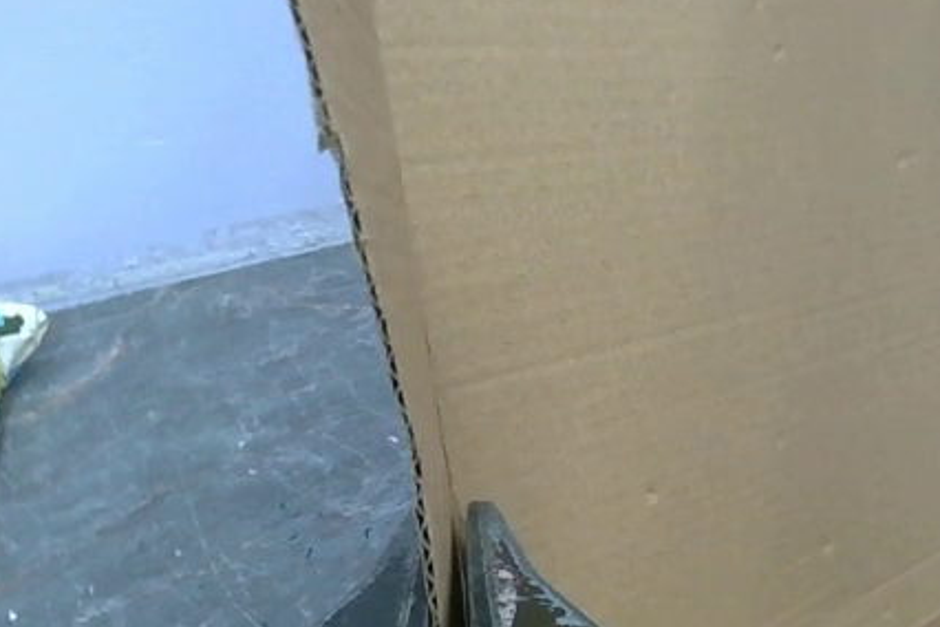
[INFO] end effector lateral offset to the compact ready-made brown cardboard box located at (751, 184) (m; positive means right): 0.07
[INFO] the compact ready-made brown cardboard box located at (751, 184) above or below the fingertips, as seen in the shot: above
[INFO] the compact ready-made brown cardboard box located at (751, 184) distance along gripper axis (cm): 8
